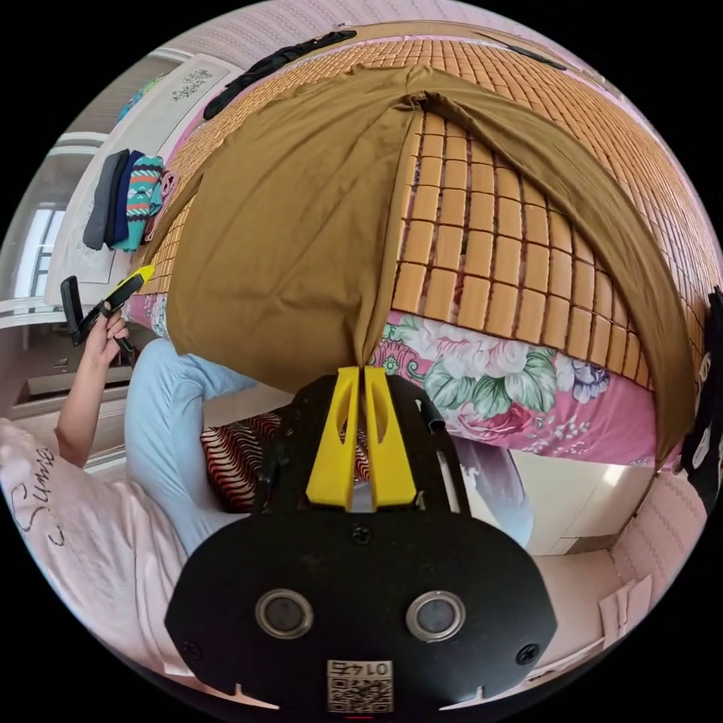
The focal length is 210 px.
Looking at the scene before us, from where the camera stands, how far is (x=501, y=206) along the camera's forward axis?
149mm

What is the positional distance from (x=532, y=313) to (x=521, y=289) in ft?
0.082

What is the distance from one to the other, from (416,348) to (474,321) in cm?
6.2

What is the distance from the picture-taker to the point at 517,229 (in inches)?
5.80

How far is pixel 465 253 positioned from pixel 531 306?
8.2 centimetres

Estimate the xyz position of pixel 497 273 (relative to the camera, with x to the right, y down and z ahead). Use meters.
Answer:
(0.129, -0.087, 0.163)

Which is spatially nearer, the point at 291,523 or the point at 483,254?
the point at 291,523

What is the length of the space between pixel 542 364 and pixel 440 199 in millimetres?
199

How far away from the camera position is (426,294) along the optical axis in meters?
0.189

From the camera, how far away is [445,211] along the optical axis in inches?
6.74

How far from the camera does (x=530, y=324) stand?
15.7 cm

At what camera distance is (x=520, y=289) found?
6.18 inches

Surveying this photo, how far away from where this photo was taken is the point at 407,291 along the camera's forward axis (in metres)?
0.196

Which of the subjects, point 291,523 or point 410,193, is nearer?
point 291,523

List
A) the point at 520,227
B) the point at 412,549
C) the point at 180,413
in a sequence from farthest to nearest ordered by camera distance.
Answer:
1. the point at 180,413
2. the point at 520,227
3. the point at 412,549

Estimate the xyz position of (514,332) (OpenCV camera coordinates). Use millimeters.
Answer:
(144, -32, 165)

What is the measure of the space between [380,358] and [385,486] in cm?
16.5

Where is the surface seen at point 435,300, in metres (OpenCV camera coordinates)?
(0.072, -0.062, 0.187)

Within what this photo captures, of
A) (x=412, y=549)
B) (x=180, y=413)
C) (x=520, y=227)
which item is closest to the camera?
(x=412, y=549)

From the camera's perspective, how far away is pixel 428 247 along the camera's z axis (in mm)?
183

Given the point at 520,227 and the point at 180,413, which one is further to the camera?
the point at 180,413

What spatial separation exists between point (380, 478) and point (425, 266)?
191 mm

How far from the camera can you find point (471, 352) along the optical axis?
0.185 m
